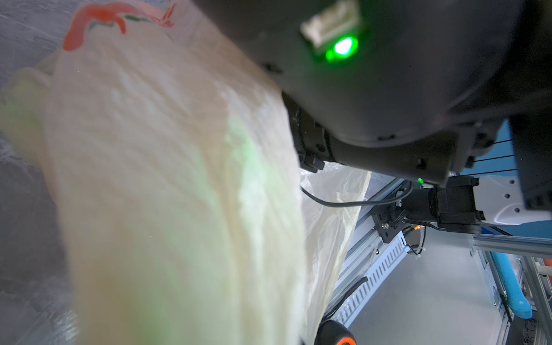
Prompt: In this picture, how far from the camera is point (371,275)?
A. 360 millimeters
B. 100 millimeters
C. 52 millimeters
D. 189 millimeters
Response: A. 360 millimeters

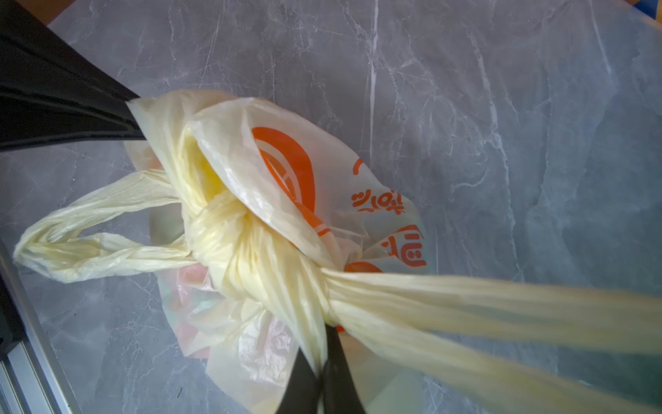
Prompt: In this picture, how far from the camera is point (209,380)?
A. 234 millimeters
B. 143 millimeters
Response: A. 234 millimeters

